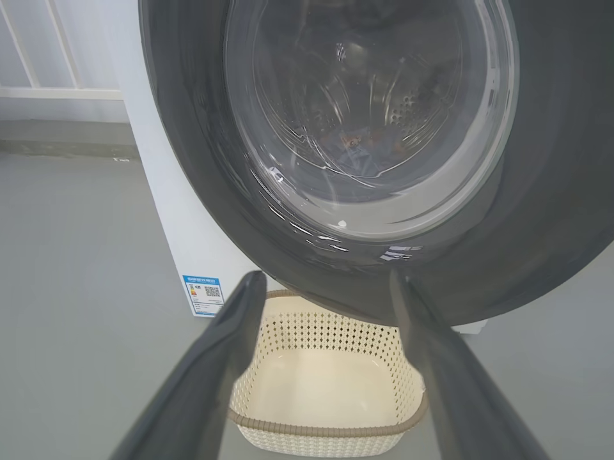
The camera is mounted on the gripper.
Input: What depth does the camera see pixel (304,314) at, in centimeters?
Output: 54.1 cm
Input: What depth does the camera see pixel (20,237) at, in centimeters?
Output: 83.7 cm
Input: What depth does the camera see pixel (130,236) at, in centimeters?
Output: 83.4 cm
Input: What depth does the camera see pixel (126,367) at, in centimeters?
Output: 57.3 cm
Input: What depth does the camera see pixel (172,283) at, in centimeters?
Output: 72.0 cm
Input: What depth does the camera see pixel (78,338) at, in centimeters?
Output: 62.0 cm
